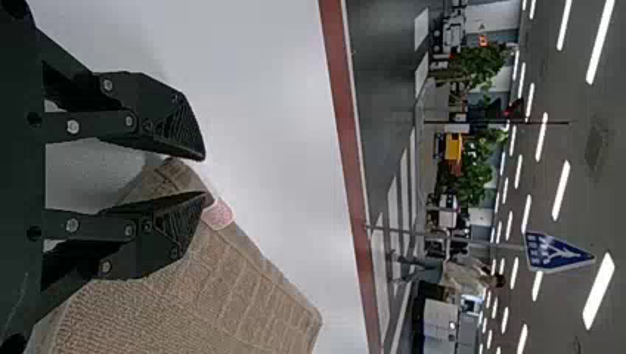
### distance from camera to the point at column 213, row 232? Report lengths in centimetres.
23.9 centimetres

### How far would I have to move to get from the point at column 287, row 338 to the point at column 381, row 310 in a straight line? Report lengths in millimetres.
4941 millimetres

